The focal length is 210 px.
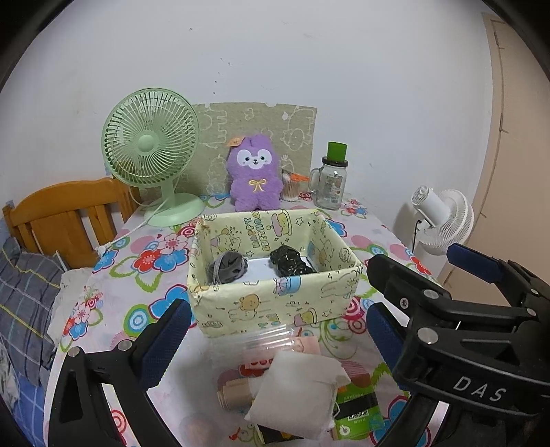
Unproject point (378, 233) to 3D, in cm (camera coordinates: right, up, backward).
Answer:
(25.5, 1.6, -48.8)

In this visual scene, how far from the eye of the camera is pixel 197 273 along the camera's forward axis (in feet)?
0.709

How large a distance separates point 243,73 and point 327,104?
0.881 ft

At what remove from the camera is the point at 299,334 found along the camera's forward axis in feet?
0.852

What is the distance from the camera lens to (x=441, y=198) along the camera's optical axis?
660 mm

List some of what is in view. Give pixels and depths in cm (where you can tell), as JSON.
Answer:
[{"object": "glass jar", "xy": [332, 184]}, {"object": "plaid pillow", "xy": [24, 303]}, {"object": "white pouch", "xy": [296, 392], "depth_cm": 15.4}, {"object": "box", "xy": [275, 303], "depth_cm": 21.6}]

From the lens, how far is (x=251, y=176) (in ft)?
1.666

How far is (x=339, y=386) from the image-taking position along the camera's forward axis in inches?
6.36

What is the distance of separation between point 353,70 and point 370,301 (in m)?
0.664

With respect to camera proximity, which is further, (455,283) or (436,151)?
(455,283)

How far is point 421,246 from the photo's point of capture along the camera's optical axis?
718 mm

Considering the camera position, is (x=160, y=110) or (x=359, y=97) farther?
(x=359, y=97)

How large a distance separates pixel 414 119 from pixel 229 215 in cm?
79.2

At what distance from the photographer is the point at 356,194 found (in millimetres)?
732

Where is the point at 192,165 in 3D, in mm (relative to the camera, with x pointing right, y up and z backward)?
(-255, 226, -571)

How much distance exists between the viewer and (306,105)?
0.532 m

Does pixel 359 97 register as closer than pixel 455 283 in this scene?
Yes

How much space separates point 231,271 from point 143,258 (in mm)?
212
